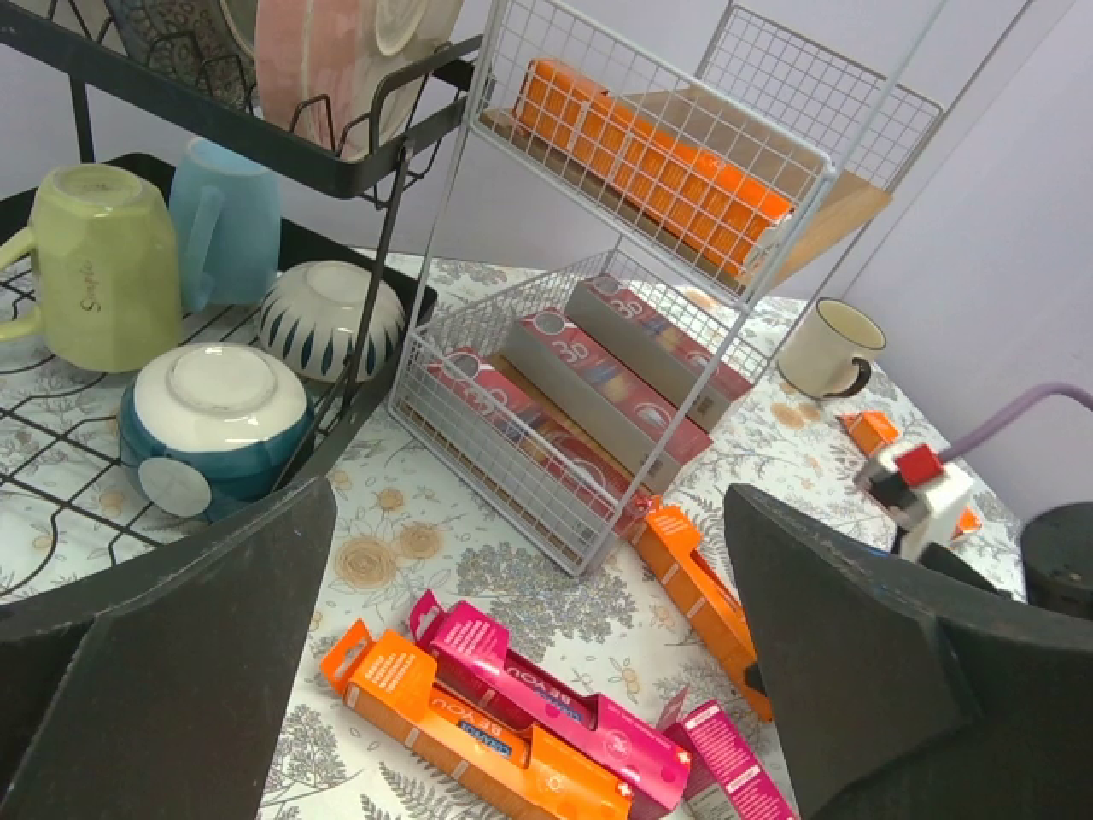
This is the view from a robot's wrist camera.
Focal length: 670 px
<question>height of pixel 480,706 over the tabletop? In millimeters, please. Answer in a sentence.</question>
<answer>It's 17 mm up.</answer>
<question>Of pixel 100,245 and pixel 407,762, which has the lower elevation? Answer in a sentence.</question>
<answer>It's pixel 407,762.</answer>
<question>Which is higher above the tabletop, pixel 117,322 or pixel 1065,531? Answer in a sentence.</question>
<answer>Pixel 1065,531 is higher.</answer>
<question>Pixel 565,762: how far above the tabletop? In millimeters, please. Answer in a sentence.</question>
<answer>Its height is 36 mm.</answer>
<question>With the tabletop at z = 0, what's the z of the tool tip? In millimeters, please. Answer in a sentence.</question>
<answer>I'd estimate 269 mm.</answer>
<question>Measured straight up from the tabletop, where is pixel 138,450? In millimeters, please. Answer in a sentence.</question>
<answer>Its height is 61 mm.</answer>
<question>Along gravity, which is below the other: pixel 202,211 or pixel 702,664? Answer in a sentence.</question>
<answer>It's pixel 702,664.</answer>
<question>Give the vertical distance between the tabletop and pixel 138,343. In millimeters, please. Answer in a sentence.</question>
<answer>It's 48 mm up.</answer>
